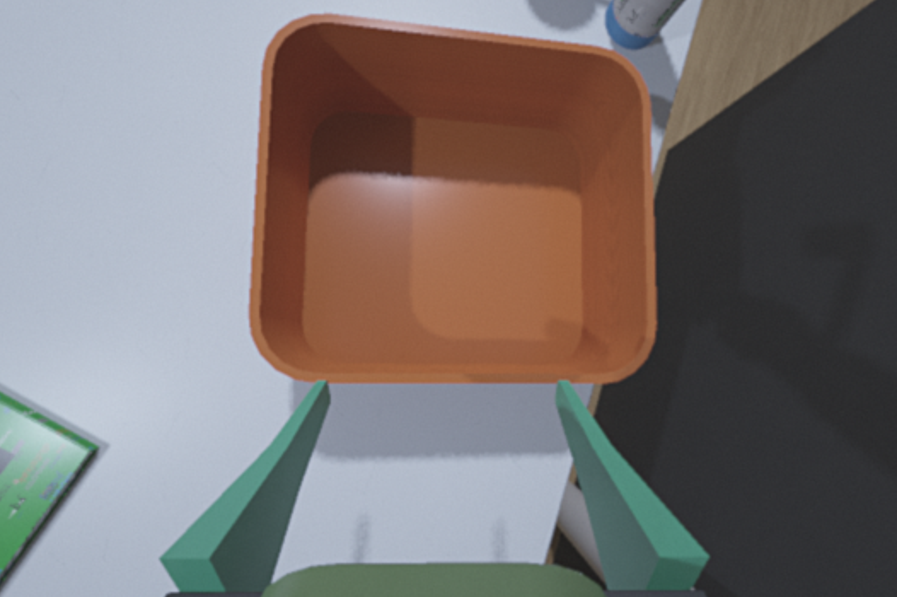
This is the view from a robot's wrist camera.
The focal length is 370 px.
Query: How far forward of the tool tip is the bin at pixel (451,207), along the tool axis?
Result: Approximately 19.6 cm.
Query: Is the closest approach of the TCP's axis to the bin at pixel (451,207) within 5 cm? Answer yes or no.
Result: Yes.
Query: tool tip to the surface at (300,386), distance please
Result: Approximately 18.0 cm.
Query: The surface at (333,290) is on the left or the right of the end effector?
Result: Left.
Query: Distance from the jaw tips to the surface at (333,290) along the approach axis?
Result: Approximately 14.9 cm.
